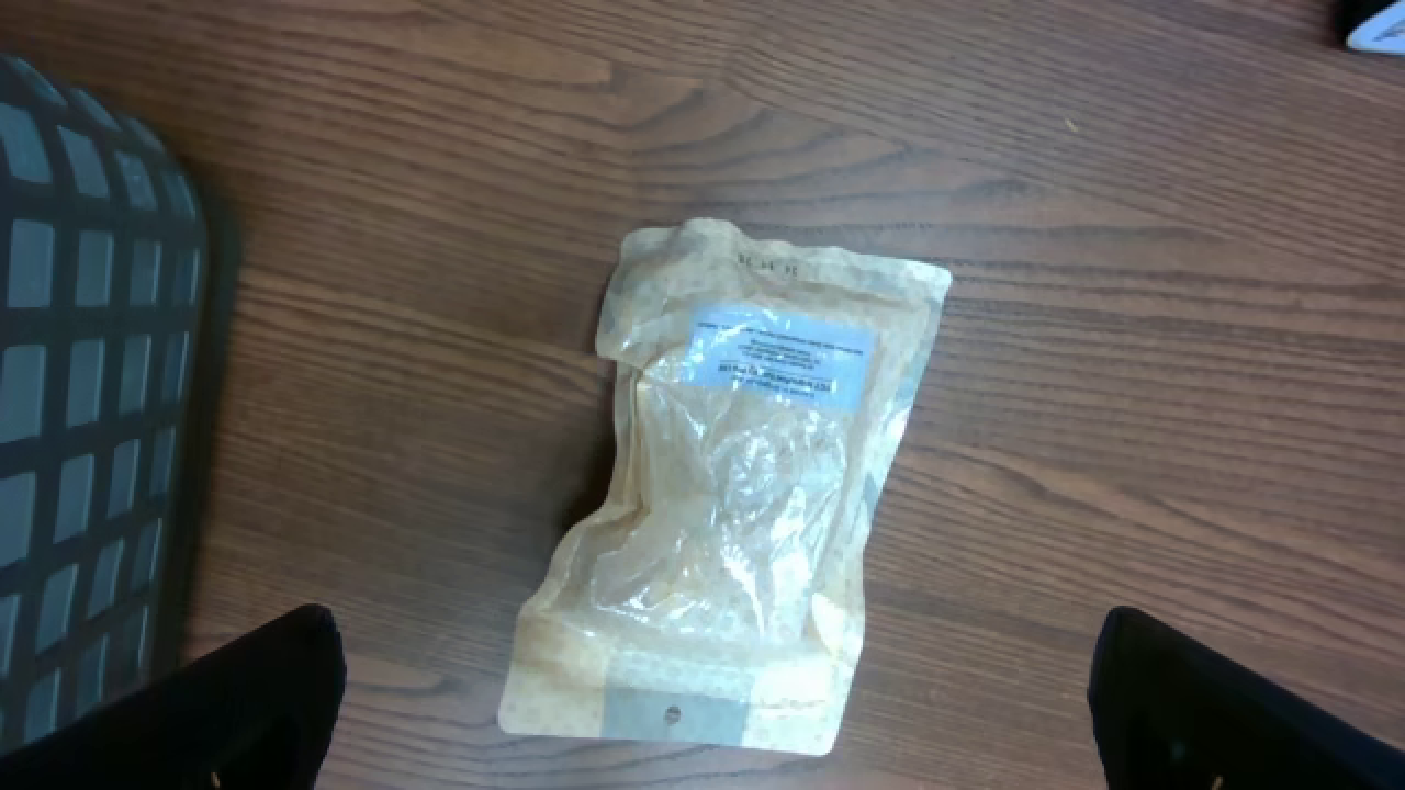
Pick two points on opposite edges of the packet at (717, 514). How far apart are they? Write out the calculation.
Real size ≈ 22.4 cm
Edge pixels: (663, 740), (784, 243)
Apparent size = √((784 − 663)² + (740 − 243)²) = 512 px
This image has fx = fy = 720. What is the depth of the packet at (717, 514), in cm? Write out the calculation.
Depth = focal length × real size / apparent size = 720 × 22.4 / 512 = 31.5 cm
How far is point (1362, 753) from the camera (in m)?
0.06
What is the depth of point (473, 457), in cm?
32.2
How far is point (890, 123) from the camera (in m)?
0.31
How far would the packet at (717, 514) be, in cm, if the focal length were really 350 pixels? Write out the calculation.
Depth = focal length × real size / apparent size = 350 × 22.4 / 512 = 15.3 cm
